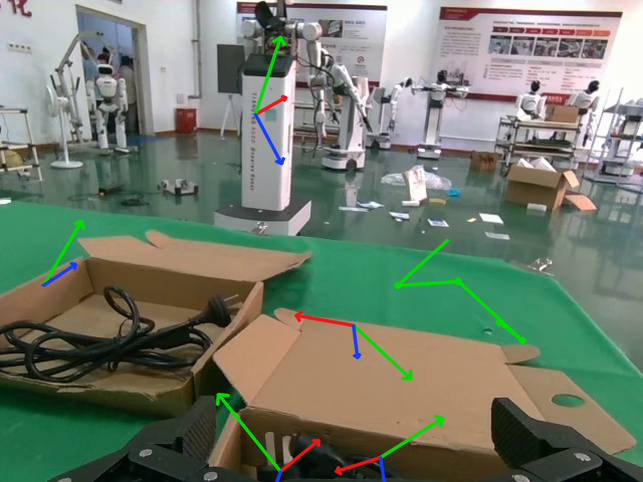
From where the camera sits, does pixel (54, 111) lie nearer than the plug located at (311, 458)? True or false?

False

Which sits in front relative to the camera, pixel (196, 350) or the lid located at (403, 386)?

lid located at (403, 386)

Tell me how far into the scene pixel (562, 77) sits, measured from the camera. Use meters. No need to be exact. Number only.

6.2

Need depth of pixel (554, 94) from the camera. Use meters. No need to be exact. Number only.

6.3

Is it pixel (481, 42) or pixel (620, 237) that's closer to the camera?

pixel (620, 237)

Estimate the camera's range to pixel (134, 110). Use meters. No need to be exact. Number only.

6.6

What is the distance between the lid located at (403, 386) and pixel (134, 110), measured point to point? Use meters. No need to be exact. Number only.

7.4

